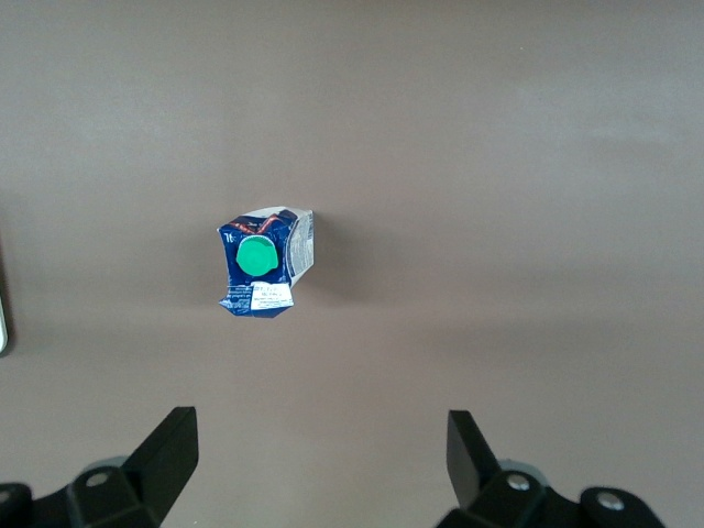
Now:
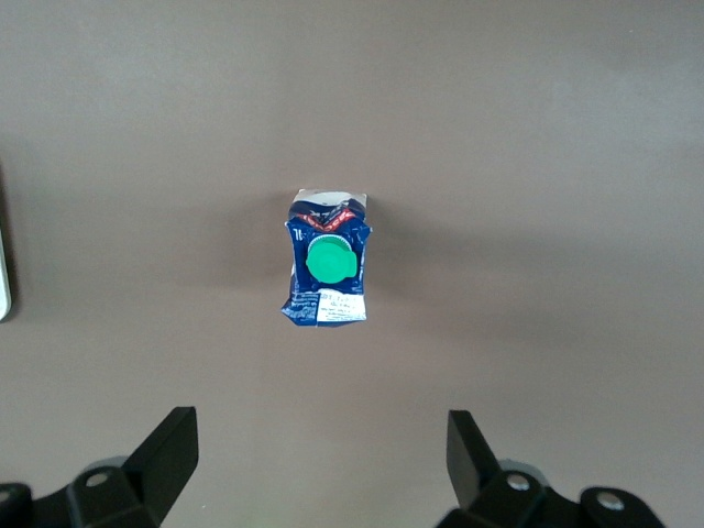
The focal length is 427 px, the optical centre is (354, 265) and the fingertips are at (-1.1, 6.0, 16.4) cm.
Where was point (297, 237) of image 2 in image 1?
[228, 239]
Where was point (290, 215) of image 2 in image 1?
[226, 224]
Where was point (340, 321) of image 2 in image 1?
[272, 308]
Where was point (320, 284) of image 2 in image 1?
[251, 278]
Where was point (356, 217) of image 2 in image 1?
[280, 220]
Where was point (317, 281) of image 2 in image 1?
[248, 275]
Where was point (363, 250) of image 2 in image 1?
[285, 246]
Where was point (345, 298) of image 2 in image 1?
[274, 288]
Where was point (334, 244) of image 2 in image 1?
[258, 242]
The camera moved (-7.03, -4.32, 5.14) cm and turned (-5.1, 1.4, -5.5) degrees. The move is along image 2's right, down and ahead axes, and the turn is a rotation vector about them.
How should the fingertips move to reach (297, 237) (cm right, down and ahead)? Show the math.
Match in image 1: (228, 239)
Lens distortion: small
Without the rotation = (228, 239) rotated by (5.1, -1.4, 5.5) degrees = (220, 188)
Disparity in x = 220 - 297 = -77 px
Pixels from centre = 220 - 354 = -134 px
Depth = (focal length * move right - pixels from centre * move ahead) / disparity = (427 * (-7.03) - (-134) * 5.14) / (-77) = (-3001.81 - (-688.76)) / (-77) = -2313.05 / (-77) = 30.0 cm
Right of the camera = (x - centre x) * depth / focal length = (297 - 354) * 30.0 / 427 = -4.0 cm
Down from the camera = (y - centre y) * depth / focal length = (237 - 265) * 30.0 / 427 = -2.0 cm
From the fingertips = (right, down, depth) - fingertips = (-4.0, -2.0, 30.0) - (-1.1, 6.0, 16.4) = (-2.9, -8.0, 13.6) cm
Between the fingers? no
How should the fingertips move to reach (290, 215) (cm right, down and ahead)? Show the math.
Match in image 1: (226, 224)
Lens distortion: small
Without the rotation = (226, 224) rotated by (5.1, -1.4, 5.5) degrees = (219, 172)
Disparity in x = 219 - 290 = -71 px
Pixels from centre = 219 - 354 = -135 px
Depth = (focal length * move right - pixels from centre * move ahead) / disparity = (427 * (-7.03) - (-135) * 5.14) / (-71) = (-3001.81 - (-693.9)) / (-71) = -2307.91 / (-71) = 32.5 cm
Right of the camera = (x - centre x) * depth / focal length = (290 - 354) * 32.5 / 427 = -4.9 cm
Down from the camera = (y - centre y) * depth / focal length = (215 - 265) * 32.5 / 427 = -3.8 cm
From the fingertips = (right, down, depth) - fingertips = (-4.9, -3.8, 32.5) - (-1.1, 6.0, 16.4) = (-3.8, -9.8, 16.1) cm
Between the fingers? no
